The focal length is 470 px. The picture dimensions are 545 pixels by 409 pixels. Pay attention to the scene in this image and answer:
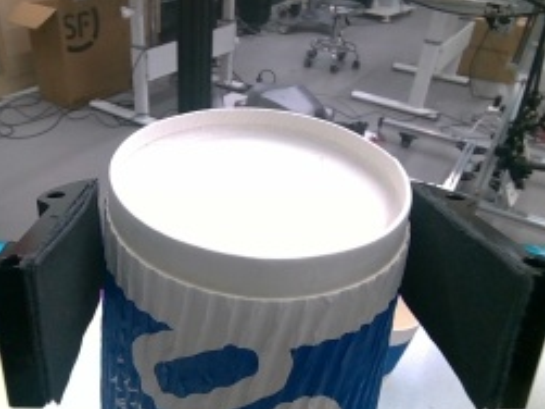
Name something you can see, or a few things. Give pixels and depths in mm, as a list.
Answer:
- top cup (257, 305): 66 mm

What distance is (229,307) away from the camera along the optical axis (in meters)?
0.066

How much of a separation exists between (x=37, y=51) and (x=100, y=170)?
92.3 centimetres

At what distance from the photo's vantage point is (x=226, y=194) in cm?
8.4

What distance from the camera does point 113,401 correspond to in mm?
85

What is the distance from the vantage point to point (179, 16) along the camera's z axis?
51.18 inches

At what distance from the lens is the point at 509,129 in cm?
176.5

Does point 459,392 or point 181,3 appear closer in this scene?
point 459,392

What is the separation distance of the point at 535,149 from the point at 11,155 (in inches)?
98.95

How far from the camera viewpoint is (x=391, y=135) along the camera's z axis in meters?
2.498

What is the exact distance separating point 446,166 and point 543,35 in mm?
776

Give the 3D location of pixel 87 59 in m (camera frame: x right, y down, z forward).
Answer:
(-0.982, -0.770, 2.396)

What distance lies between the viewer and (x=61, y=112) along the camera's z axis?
2.403 meters

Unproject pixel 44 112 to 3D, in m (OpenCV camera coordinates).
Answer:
(-1.222, -0.496, 2.383)

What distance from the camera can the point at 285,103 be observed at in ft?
6.962

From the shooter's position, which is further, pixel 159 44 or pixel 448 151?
pixel 448 151

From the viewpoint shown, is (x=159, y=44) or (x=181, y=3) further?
(x=159, y=44)
